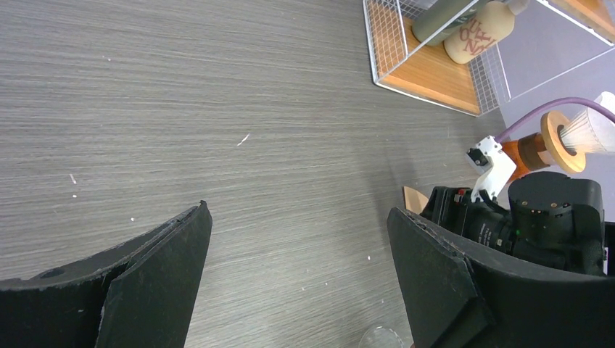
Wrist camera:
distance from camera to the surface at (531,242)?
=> approximately 32.2 cm
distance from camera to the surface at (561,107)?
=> approximately 69.8 cm
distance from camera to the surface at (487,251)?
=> approximately 8.8 cm
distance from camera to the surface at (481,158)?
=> approximately 38.4 cm
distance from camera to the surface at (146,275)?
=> approximately 8.7 cm
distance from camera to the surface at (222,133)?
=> approximately 39.7 cm
